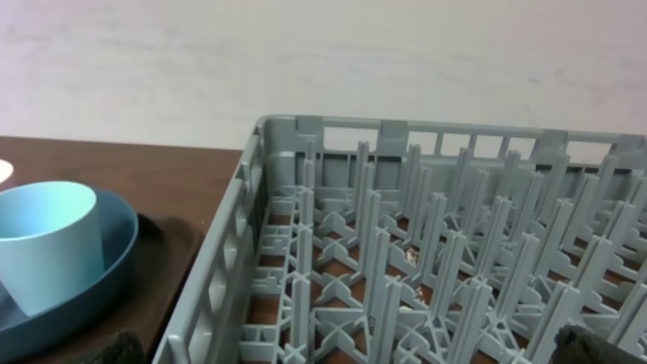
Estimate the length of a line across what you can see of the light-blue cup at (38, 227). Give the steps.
True size: about 9.1 cm
Edges: (18, 187), (72, 295)
Apparent size = sqrt((72 - 18)^2 + (295 - 187)^2) = 121 px
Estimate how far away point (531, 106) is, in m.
0.575
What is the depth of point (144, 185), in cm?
50.5
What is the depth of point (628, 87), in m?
0.559
